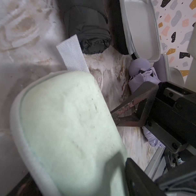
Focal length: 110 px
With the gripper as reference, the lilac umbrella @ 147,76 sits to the right.
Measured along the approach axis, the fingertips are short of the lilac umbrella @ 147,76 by 5.2 in.
